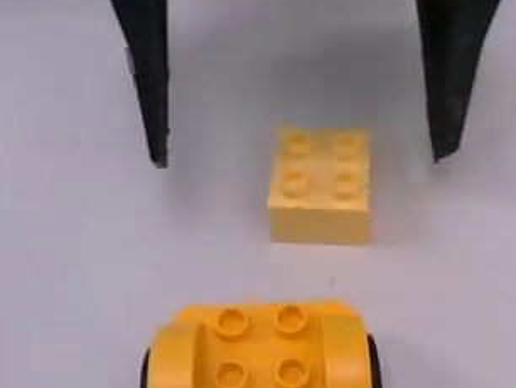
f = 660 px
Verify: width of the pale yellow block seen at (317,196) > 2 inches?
no
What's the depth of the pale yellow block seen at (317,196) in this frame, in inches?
8.2
